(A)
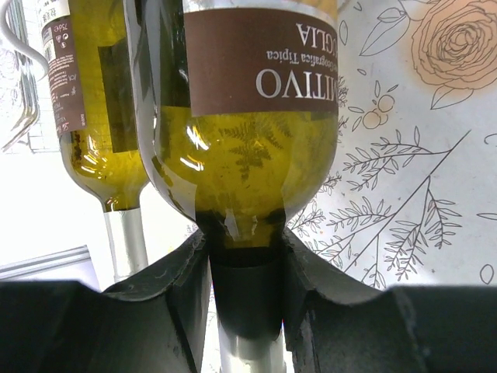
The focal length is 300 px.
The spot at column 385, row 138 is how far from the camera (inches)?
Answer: 5.9
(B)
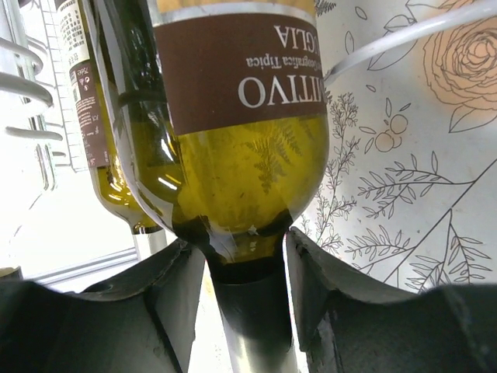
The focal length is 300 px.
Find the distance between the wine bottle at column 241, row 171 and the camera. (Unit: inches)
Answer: 3.5
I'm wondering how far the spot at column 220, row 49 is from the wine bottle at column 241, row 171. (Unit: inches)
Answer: 1.3
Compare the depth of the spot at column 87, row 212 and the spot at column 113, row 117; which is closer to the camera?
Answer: spot at column 113, row 117
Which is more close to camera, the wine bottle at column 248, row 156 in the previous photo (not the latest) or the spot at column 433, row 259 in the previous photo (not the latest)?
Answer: wine bottle at column 248, row 156 in the previous photo (not the latest)
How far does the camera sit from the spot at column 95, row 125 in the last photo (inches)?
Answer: 9.7
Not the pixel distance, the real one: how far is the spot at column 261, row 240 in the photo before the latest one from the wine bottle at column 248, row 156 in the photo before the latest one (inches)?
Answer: 1.3
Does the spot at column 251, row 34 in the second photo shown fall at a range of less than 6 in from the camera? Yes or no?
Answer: Yes.
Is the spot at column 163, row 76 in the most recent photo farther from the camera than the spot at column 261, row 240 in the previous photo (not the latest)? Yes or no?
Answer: No.
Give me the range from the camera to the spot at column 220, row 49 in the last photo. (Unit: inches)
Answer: 3.1
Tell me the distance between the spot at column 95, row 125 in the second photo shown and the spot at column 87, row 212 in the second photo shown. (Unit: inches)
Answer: 21.0
